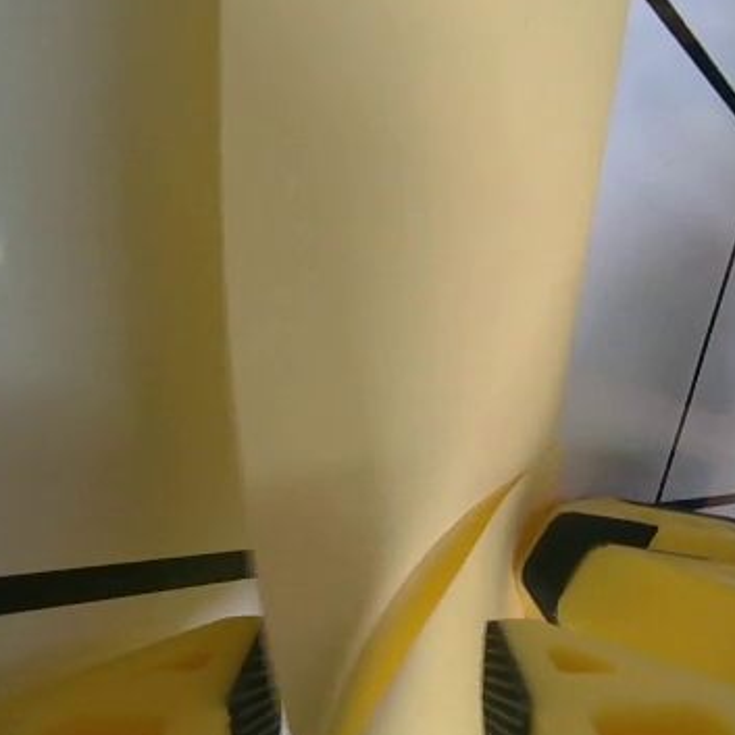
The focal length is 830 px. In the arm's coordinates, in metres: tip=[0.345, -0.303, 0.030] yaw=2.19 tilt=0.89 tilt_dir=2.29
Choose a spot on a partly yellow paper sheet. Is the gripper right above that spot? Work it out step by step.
Partly yellow paper sheet: at (427, 5)
Spot straight below the gripper: (287, 599)
Offset right in the image ≈ 0.029 m
Offset up in the image ≈ 0.069 m
Image right, in the arm's axes = (cos(yaw), sin(yaw)) = (cos(2.19), sin(2.19)) = (-0.580, 0.814)
Image up, in the arm's axes = (-sin(yaw), cos(yaw)) = (-0.814, -0.580)
Move = offset right × image right + offset up × image up = 0.029 × (-0.580, 0.814) + 0.069 × (-0.814, -0.580) = (-0.073, -0.016) m
Target = tip + move = (0.345, -0.303) + (-0.073, -0.016) = (0.272, -0.319) m
Distance to move = √((-0.073)² + (-0.016)²) = 0.075 m
Lined up (within 0.02 m)? 0.075 ≥ 0.02, so no
